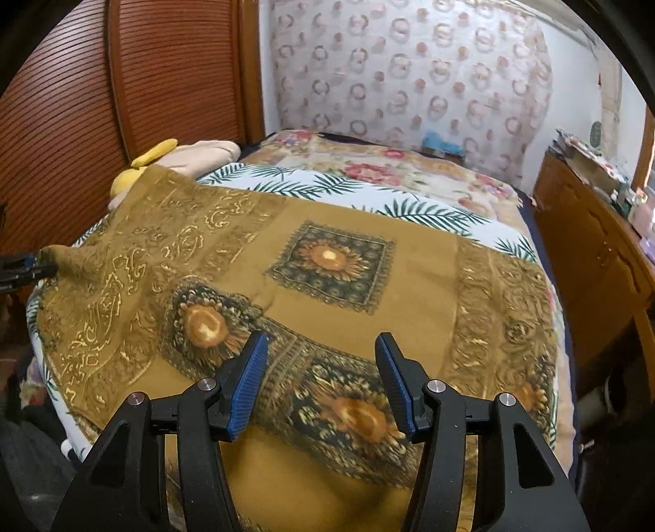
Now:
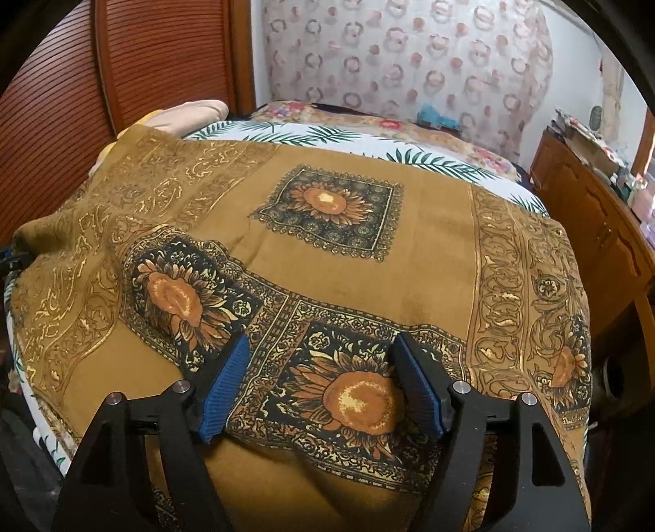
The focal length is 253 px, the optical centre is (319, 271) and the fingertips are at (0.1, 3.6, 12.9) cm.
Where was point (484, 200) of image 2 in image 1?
[467, 252]
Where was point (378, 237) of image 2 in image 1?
[370, 292]
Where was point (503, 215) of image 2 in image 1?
[483, 266]
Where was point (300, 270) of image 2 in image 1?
[306, 318]
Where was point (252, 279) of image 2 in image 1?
[268, 321]
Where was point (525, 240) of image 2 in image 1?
[500, 289]
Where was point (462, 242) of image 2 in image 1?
[442, 294]
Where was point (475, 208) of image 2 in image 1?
[458, 260]
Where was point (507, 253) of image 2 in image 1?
[482, 302]
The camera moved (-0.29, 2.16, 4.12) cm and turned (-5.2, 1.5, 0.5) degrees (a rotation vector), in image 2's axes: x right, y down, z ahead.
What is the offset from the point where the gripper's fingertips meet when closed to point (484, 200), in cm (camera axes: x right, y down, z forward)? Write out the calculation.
In image 1: (467, 252)
Lens distortion: too large to triangulate
Estimated depth ~ 18.5 cm
Right of the camera ~ 14.7 cm
Down from the camera ~ -6.3 cm
Offset = (right, down, depth) - fingertips = (14.7, -6.3, 18.5) - (0.1, 3.6, 12.9) = (14.6, -9.9, 5.6) cm
Would closing now pinch that exact spot? no
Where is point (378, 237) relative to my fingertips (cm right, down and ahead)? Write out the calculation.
In image 1: (370, 292)
Lens distortion: small
Without the rotation = (370, 292) rotated by (5.2, -1.5, -0.5) degrees = (363, 269)
Disparity in y = 269 - 237 = 32 px
Pixels from centre = 269 - 271 = -2 px
Depth = (focal length * move down - pixels from centre * move ahead) / disparity = (253 * 2.16 - (-2) * 4.12) / 32 = (546.48 - (-8.24)) / 32 = 554.72 / 32 = 17.3 cm
Right of the camera = (x - centre x) * depth / focal length = (378 - 319) * 17.3 / 253 = 4.0 cm
Down from the camera = (y - centre y) * depth / focal length = (237 - 271) * 17.3 / 253 = -2.3 cm
Offset = (right, down, depth) - fingertips = (4.0, -2.3, 17.3) - (0.1, 3.6, 12.9) = (3.9, -5.9, 4.4) cm
Would closing now pinch that exact spot? no
